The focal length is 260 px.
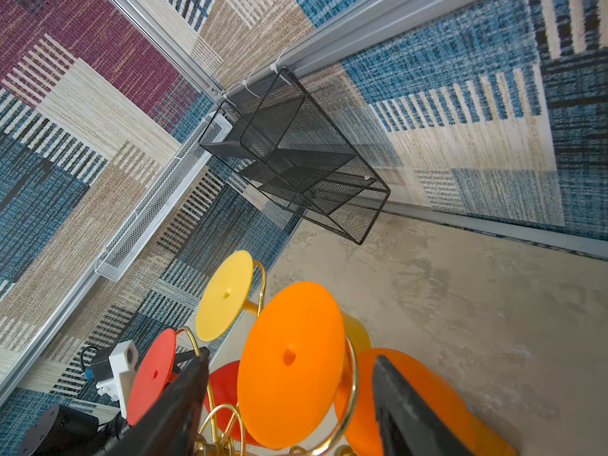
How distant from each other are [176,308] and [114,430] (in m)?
0.427

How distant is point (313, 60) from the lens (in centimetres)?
31.4

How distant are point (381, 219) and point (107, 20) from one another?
748mm

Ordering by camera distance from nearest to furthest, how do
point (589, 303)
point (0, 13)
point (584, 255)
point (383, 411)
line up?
1. point (383, 411)
2. point (589, 303)
3. point (584, 255)
4. point (0, 13)

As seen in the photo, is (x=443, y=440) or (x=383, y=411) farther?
(x=383, y=411)

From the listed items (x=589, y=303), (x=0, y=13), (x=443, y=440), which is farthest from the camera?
(x=0, y=13)

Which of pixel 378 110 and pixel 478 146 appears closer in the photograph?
pixel 478 146

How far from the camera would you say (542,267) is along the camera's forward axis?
381 millimetres

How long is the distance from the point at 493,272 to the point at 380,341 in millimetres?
207

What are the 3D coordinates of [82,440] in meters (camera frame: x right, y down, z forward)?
(-0.295, 0.264, 0.329)

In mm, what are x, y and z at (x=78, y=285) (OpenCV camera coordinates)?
(-545, 130, 594)

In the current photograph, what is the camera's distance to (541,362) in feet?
1.094

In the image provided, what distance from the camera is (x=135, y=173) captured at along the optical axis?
2.079ft

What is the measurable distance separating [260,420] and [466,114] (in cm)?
38.6

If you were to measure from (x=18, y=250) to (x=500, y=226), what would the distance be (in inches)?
38.19

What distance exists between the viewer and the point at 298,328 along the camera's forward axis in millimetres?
145

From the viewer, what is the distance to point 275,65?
36.6cm

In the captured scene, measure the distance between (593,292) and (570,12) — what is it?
11.80 inches

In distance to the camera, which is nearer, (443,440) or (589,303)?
(443,440)

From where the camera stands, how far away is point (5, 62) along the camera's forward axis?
473mm

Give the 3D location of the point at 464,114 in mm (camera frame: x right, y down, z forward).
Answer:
(206, -137, 344)

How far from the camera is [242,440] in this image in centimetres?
16.5

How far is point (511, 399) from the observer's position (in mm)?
333
